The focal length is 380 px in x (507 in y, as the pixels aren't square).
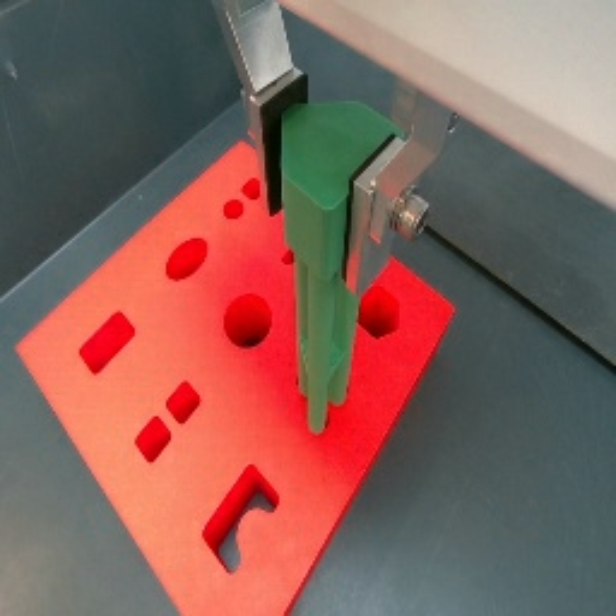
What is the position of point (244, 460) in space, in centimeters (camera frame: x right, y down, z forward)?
(-3.5, 7.1, 23.0)

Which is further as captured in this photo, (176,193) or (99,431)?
(176,193)

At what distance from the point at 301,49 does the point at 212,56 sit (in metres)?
0.102

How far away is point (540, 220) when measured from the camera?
317mm

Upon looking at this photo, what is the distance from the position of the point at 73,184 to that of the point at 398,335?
1.052 feet

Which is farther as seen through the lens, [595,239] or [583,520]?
[595,239]

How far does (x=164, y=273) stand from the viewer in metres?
0.293

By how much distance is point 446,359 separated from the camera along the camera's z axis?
0.315 m

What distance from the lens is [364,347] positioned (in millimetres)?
264

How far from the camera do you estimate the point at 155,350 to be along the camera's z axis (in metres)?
0.263

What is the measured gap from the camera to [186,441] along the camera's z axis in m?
0.235

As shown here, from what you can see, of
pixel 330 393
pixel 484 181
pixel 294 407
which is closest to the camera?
pixel 330 393

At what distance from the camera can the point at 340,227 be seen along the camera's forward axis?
0.400 ft

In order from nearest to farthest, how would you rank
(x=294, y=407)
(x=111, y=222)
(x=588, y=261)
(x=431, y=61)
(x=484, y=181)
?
(x=431, y=61) → (x=294, y=407) → (x=588, y=261) → (x=484, y=181) → (x=111, y=222)

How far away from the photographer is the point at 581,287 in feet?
1.013

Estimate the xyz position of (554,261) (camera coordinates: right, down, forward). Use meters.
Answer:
(0.215, -0.030, 0.316)

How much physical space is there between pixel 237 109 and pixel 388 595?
0.417m

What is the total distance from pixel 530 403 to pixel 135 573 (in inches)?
12.12

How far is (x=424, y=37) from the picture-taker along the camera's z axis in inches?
2.73

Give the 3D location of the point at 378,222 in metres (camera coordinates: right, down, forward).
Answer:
(0.024, -0.020, 0.117)

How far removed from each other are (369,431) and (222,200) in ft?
0.628

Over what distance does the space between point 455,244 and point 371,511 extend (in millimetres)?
206
